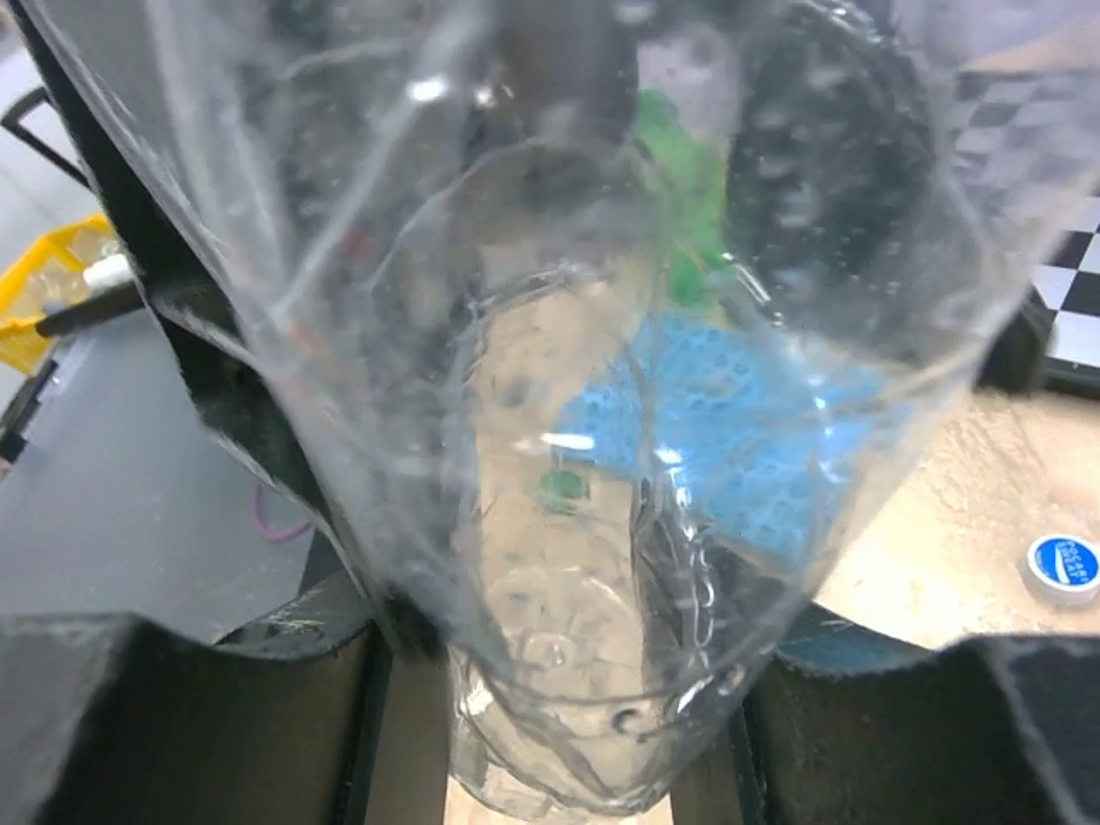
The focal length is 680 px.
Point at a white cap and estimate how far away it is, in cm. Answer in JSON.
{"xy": [1063, 566], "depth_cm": 30.6}
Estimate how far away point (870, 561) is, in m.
0.35
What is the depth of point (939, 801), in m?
0.04
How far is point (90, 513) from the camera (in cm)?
58.3
